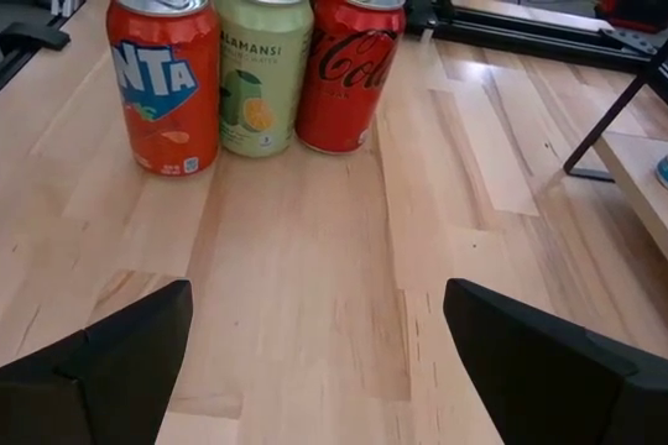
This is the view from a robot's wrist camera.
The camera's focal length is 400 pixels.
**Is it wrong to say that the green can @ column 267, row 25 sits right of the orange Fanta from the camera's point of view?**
no

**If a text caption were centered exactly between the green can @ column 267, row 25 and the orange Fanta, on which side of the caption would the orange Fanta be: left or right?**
left

